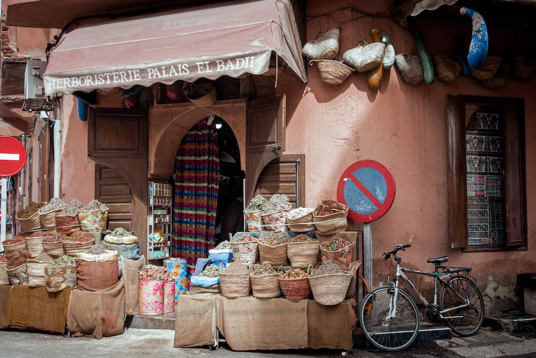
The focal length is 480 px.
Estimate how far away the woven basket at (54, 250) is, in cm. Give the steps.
Endpoints: (43, 250), (64, 250)
Physical size ≈ 30.9 cm
Apparent size = 64 - 43 = 21 px
Distance = focal length * physical size / apparent size = 480 * 30.9 / 21 = 706.3 cm
